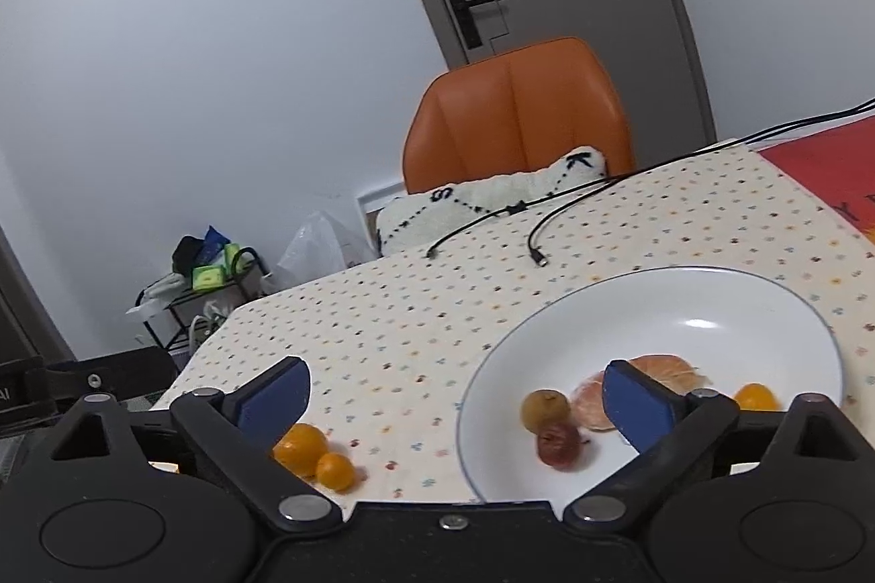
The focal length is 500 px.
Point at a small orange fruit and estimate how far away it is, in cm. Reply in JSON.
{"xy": [336, 471], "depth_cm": 29.0}
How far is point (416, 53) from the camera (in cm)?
168.3
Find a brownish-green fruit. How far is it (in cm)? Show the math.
Pixel: (541, 408)
Edge pixels: (520, 418), (566, 399)
Size in the image = √((566 − 520)² + (418 − 399)²) = 50 px
Physical size ≈ 2.8 cm
Distance = focal length × physical size ÷ size in the image = 500 × 2.8 ÷ 50 = 28.0 cm
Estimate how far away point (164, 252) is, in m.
2.05
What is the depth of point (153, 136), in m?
1.82
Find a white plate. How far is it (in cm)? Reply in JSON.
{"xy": [743, 329], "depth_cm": 26.4}
